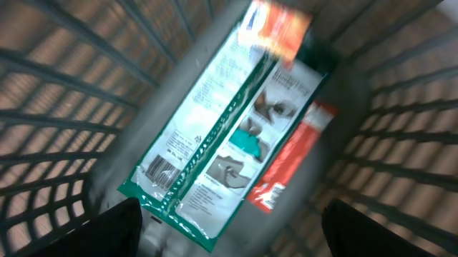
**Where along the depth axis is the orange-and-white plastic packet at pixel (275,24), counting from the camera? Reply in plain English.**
Somewhere near 0.281 meters.

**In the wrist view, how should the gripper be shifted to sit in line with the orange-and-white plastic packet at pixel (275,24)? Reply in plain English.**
Go 0.055 meters right and 0.062 meters up.

